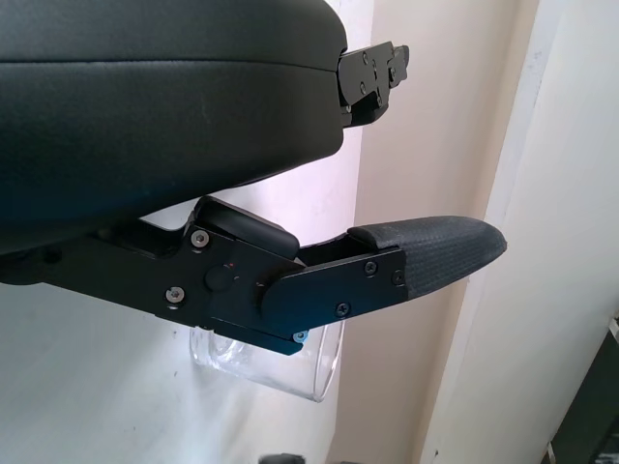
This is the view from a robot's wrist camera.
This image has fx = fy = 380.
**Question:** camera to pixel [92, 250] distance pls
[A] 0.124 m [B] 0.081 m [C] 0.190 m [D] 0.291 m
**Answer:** B

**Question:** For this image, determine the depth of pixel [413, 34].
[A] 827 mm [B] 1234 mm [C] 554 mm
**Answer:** C

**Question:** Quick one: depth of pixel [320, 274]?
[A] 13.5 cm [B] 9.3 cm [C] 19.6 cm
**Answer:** B

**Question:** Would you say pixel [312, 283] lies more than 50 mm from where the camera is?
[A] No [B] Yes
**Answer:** B

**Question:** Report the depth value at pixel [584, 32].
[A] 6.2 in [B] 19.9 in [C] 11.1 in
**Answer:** B

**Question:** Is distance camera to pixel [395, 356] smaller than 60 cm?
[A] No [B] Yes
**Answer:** A

